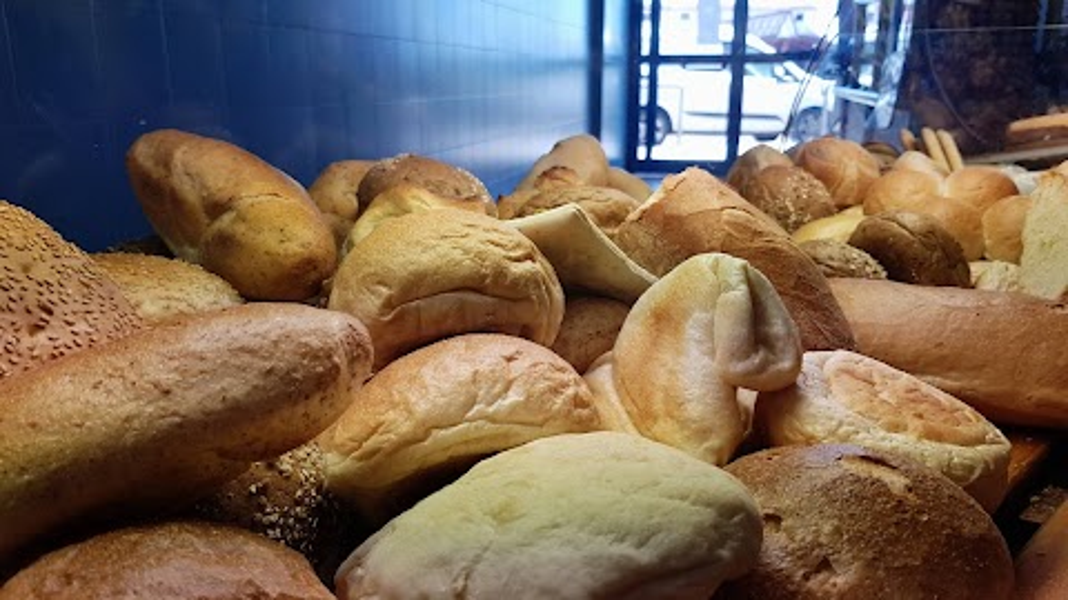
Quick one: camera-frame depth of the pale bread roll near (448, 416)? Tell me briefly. 50.5cm from the camera.
